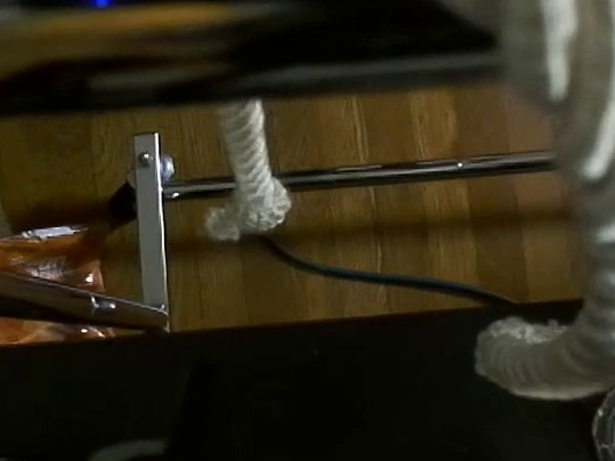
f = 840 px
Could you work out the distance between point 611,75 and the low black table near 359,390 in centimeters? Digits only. 41.5
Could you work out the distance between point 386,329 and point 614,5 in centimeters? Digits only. 41.5
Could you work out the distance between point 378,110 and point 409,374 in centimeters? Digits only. 52.7
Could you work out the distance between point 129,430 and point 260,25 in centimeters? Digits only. 42.1
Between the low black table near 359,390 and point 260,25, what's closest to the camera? point 260,25
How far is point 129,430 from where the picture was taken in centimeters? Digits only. 47.1
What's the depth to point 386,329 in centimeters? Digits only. 48.3
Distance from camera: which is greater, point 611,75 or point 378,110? point 378,110
